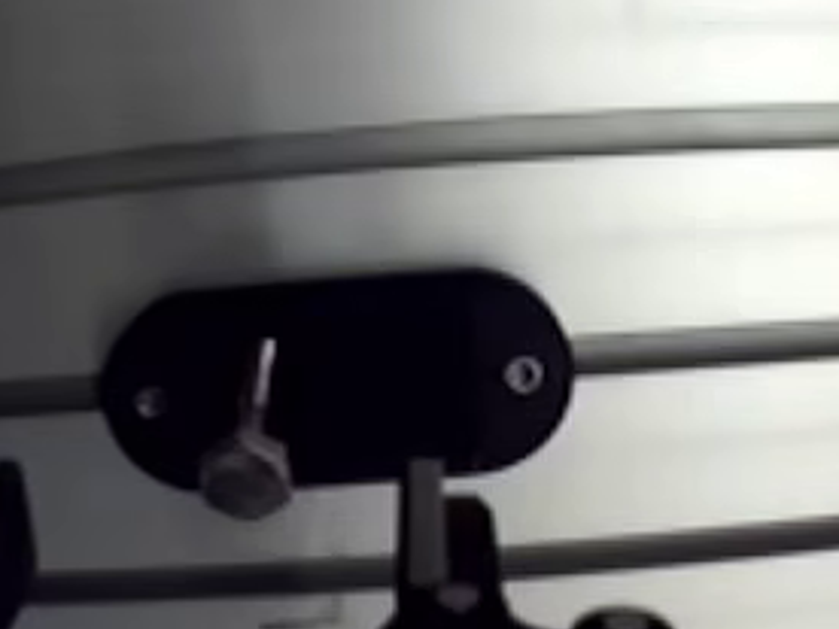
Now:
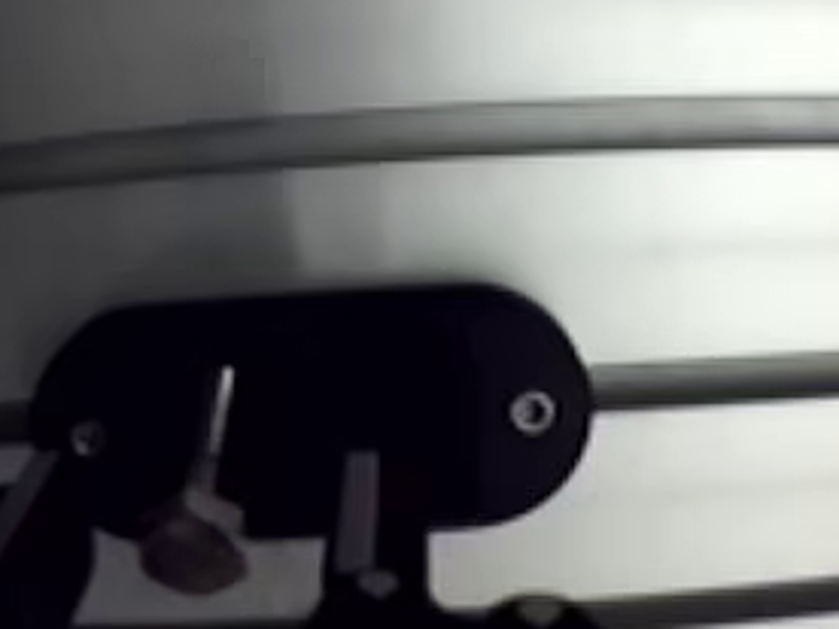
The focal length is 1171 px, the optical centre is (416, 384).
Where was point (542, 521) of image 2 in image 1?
[531, 469]
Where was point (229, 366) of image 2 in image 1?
[270, 338]
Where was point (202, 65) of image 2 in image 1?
[244, 89]
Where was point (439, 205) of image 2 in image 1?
[443, 203]
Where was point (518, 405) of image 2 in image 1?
[511, 369]
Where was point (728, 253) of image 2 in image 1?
[688, 241]
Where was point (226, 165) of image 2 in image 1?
[265, 173]
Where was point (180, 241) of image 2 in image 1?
[227, 237]
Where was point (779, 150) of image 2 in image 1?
[730, 152]
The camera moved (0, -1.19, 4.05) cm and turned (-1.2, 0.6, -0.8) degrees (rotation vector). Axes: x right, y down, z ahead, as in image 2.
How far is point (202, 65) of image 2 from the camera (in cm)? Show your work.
Match in image 1: (244, 89)
Lens distortion: too large to triangulate
Estimated depth ≈ 20.0 cm
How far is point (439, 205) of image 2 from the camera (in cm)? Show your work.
Match in image 1: (443, 203)
Lens distortion: small
Without the rotation = (443, 203) rotated by (1.2, -0.6, 0.8) degrees = (434, 178)
Shift in y = 178 - 205 = -27 px
Pixels from centre = 178 - 384 = -206 px
Depth = (focal length · move down - pixels from centre · move ahead) / shift = (1171 · (-1.19) - (-206) · 4.05) / (-27) = (-1393.49 - (-834.3)) / (-27) = -559.19 / (-27) = 20.7 cm
